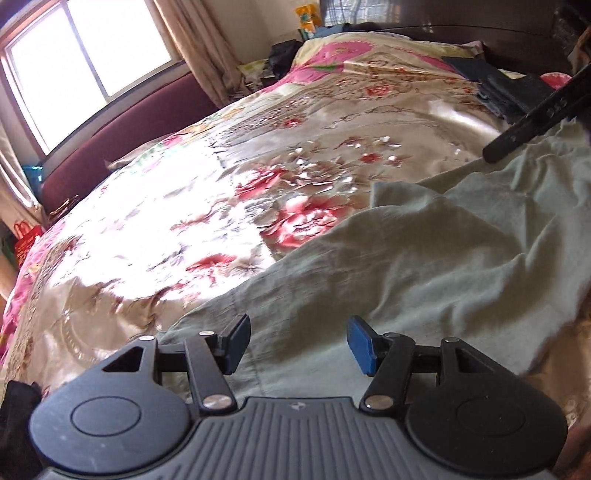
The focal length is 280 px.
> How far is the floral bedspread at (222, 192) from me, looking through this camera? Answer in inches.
~17.6 inches
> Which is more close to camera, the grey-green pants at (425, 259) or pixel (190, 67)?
the grey-green pants at (425, 259)
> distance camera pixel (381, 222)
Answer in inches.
~9.1 inches
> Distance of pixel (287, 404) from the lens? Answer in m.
~0.060 metres
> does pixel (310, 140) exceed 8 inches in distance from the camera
yep
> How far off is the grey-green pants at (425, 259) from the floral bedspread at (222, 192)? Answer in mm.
~353 millimetres
